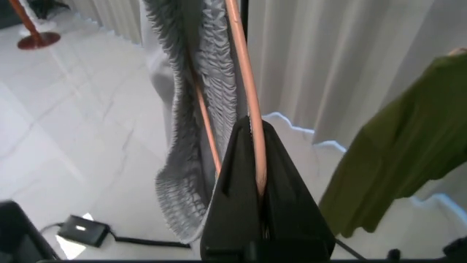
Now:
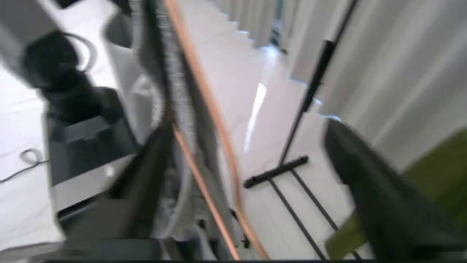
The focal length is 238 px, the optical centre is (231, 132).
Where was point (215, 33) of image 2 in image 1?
[134, 68]
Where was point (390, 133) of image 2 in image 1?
[324, 114]
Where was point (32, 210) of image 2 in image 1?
out of view
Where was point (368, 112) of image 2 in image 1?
[300, 101]
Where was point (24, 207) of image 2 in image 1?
out of view
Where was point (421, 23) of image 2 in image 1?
[313, 13]
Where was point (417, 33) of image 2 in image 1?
[313, 22]
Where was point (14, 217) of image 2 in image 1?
out of view
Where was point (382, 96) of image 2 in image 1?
[306, 83]
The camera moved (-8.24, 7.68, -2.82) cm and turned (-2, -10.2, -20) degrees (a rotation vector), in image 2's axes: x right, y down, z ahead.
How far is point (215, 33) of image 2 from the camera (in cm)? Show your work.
In image 1: (134, 68)
Lens distortion: small
Without the rotation = (134, 68) rotated by (2, 10.2, 20) degrees = (206, 41)
Parallax in x = 206 - 215 = -9 px, too small to triangulate
Depth ≈ 226.0 cm
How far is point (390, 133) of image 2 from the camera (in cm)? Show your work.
In image 1: (324, 114)
Lens distortion: small
Without the rotation = (324, 114) rotated by (2, 10.2, 20) degrees = (379, 148)
Parallax in y = 148 - 133 = 15 px
Pixels from centre = 148 - 132 = 16 px
Depth = (focal length · move down - pixels from centre · move ahead) / parallax = (238 · 7.68 - 16 · (-2.82)) / 15 = (1827.84 - (-45.12)) / 15 = 1872.96 / 15 = 124.9 cm
